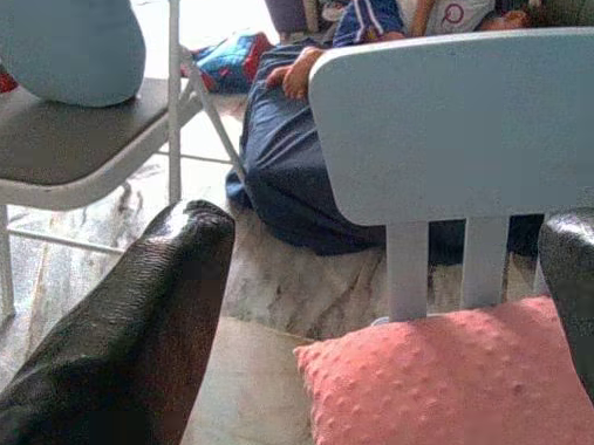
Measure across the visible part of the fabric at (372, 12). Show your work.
True size ≈ 13.7 cm
Endpoints: (339, 23), (396, 5)
Apparent size = sqrt((396 - 339)^2 + (23 - 5)^2) = 60 px
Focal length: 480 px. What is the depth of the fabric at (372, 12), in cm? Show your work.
Distance from the camera = focal length * true size / apparent size = 480 * 13.7 / 60 = 109.6 cm
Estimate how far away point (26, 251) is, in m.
1.004
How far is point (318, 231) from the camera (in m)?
0.970
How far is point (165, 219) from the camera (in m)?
0.088
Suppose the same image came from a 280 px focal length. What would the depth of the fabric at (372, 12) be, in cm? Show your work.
Distance from the camera = focal length * true size / apparent size = 280 * 13.7 / 60 = 63.9 cm
